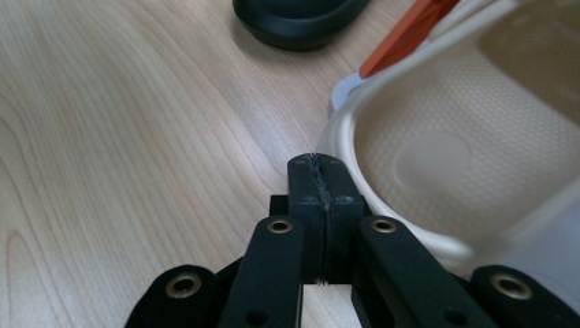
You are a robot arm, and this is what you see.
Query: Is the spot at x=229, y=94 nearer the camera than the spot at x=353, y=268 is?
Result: Nope
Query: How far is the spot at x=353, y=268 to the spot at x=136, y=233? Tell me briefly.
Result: About 116 mm, straight-line.
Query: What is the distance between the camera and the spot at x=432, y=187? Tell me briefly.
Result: Approximately 153 mm.
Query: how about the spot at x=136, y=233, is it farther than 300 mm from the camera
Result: Nope
